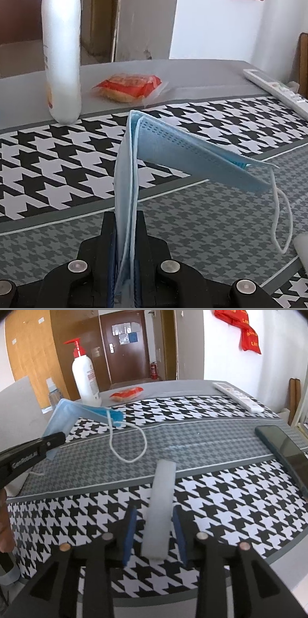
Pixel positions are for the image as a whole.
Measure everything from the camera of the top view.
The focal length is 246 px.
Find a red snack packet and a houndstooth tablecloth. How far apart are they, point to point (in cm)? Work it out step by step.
Red snack packet: pixel (127, 87), depth ≈ 29.8 cm
Houndstooth tablecloth: pixel (49, 164), depth ≈ 21.4 cm
Difference across the image ≈ 11.7 cm
Depth difference = 29.8 - 21.4 = 8.4 cm
Distance = sqrt(difference across the image^2 + depth difference^2) = sqrt(11.7^2 + 8.4^2) = 14.4 cm
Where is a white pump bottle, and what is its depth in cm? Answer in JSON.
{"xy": [63, 45], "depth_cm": 20.9}
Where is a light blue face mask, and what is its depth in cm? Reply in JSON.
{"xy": [185, 152], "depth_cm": 12.7}
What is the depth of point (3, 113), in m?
0.28
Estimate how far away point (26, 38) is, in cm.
315.8
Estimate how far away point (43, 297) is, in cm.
6.2
